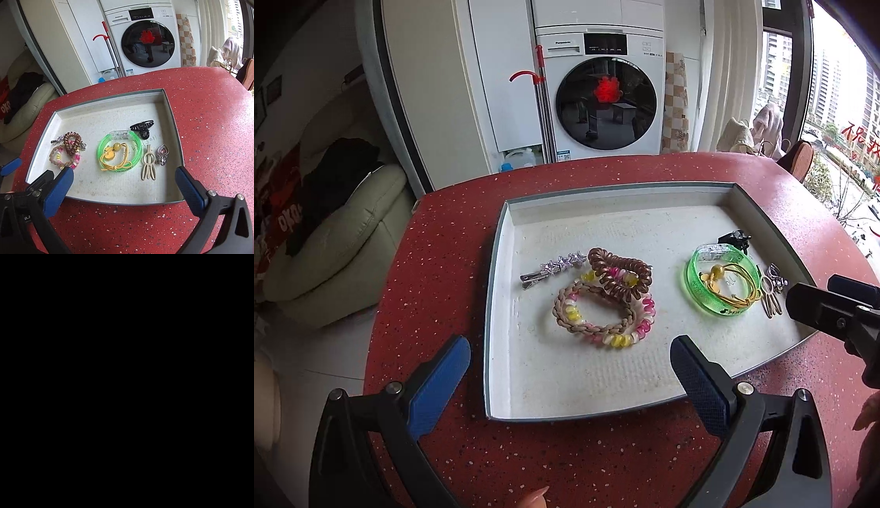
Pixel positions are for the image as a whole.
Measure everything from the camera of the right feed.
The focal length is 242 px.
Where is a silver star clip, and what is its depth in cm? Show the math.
Position in the image: (556, 268)
Edges: (521, 281), (582, 254)
Size in the image = √((582 − 521)² + (281 − 254)²) = 67 px
Real size ≈ 6.1 cm
Distance = focal length × real size ÷ size in the image = 242 × 6.1 ÷ 67 = 22.0 cm
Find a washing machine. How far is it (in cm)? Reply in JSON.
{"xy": [602, 90], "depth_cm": 88.5}
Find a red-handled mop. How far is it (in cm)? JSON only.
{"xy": [542, 98], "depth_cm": 74.0}
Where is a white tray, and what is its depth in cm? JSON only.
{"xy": [498, 274], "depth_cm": 19.6}
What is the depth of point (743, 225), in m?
0.240
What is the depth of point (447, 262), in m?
0.248
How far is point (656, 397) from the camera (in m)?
0.141
